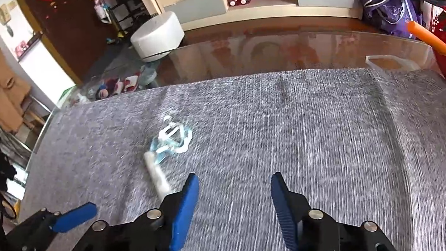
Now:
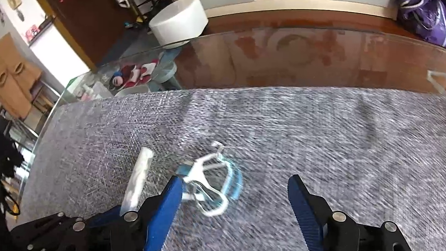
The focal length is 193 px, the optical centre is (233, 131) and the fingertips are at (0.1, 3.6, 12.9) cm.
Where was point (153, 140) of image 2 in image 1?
[142, 120]
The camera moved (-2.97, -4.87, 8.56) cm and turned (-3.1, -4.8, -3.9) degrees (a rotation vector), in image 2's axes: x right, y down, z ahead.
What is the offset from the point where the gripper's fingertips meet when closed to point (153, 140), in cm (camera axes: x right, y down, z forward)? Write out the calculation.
In image 1: (142, 120)
Lens distortion: too large to triangulate
Depth ≈ 18.9 cm
Right of the camera ≈ -8.3 cm
Down from the camera ≈ 1.0 cm
Offset = (right, down, depth) - fingertips = (-8.3, 1.0, 18.9) - (0.1, 3.6, 12.9) = (-8.4, -2.6, 6.0) cm
Would the fingertips close on that exact spot? no
